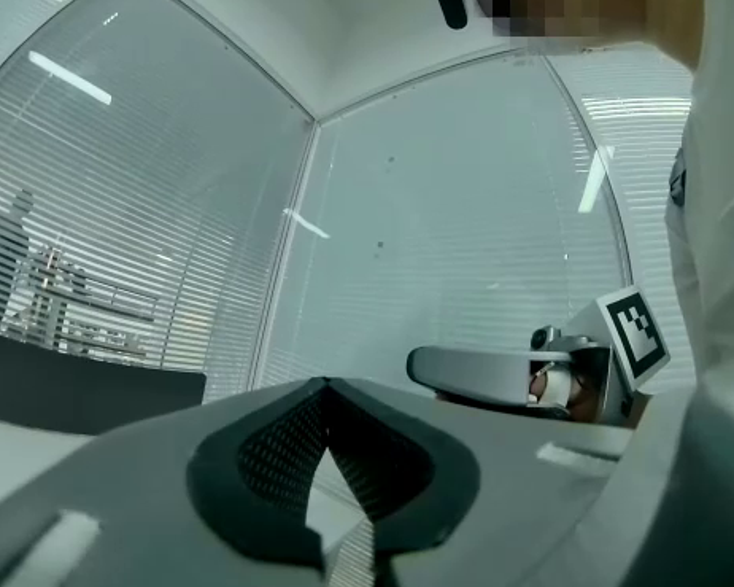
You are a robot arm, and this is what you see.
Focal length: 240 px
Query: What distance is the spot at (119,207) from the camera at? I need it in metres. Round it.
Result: The depth is 0.45 metres.
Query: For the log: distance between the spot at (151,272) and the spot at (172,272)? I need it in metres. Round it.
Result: I'd say 0.07 metres.
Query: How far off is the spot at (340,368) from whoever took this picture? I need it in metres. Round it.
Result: 0.76 metres or so.
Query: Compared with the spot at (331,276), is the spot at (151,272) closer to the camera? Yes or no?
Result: yes
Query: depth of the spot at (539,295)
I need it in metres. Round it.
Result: Approximately 0.56 metres.
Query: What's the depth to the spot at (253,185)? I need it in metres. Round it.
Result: 0.86 metres from the camera.
